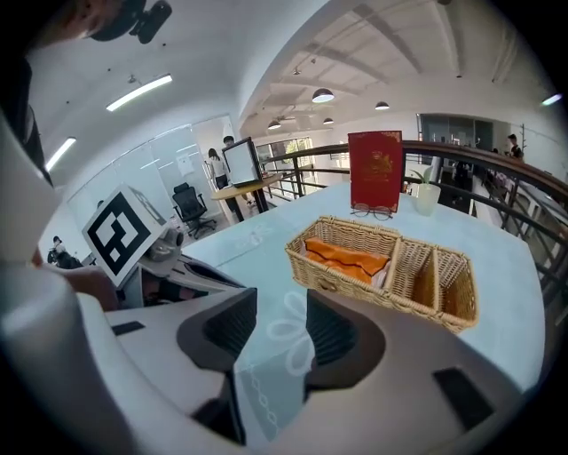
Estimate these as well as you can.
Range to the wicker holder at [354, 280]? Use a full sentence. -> The image puts the wicker holder at [354, 280] at a depth of 0.15 meters.
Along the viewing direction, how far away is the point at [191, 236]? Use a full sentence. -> The distance from the camera to the point at [191, 236] is 2.58 meters.
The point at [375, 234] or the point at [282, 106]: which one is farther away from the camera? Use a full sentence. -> Seen from the camera, of the point at [375, 234] and the point at [282, 106] the further one is the point at [282, 106].
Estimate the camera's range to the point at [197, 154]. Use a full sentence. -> Along the camera's viewing axis, the point at [197, 154] is 2.68 meters out.
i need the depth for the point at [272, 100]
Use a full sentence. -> The z-distance from the camera to the point at [272, 100] is 3.52 meters.
